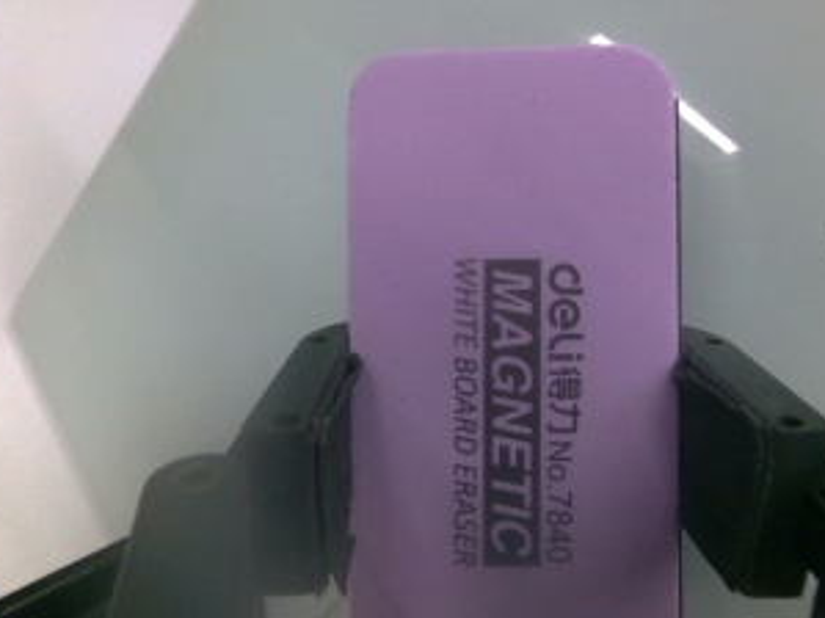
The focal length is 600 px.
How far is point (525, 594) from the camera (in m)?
0.09
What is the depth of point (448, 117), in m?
0.09
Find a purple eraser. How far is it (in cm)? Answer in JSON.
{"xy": [514, 172], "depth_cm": 8.6}
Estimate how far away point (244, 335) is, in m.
0.16
